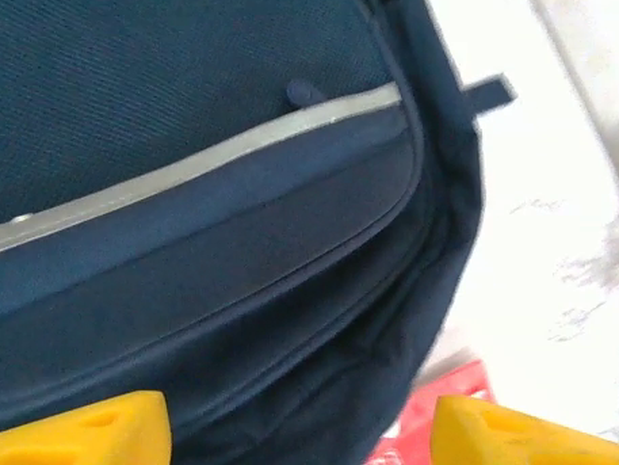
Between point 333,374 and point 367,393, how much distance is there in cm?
1.6

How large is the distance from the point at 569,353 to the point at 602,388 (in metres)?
0.041

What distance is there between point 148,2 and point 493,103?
0.286 meters

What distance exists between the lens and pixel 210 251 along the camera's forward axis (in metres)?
0.198

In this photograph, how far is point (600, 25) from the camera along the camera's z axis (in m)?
0.501

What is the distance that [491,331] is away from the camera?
35.6 centimetres

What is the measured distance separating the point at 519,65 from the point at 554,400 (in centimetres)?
27.1

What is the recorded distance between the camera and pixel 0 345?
158 millimetres

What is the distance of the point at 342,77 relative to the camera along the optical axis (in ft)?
0.813

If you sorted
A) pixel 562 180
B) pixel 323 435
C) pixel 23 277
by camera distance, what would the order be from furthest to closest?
pixel 562 180, pixel 323 435, pixel 23 277

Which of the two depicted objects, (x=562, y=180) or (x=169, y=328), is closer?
(x=169, y=328)

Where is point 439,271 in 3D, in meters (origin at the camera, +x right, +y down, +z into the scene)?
(0.059, 0.018, 0.242)

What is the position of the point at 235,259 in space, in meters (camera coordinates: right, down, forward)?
(-0.028, 0.010, 0.202)

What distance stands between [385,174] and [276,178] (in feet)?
0.181

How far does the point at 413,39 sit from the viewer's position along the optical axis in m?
0.285

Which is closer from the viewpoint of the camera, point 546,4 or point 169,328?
point 169,328

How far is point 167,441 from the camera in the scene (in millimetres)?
92

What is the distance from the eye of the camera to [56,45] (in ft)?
0.646

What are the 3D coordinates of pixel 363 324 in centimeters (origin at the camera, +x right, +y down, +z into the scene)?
(2.4, 4.0, 23.1)

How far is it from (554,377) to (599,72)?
1.015 ft

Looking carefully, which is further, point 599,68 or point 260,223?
point 599,68

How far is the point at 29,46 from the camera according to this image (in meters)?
0.192

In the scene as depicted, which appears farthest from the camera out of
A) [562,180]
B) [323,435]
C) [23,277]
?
[562,180]
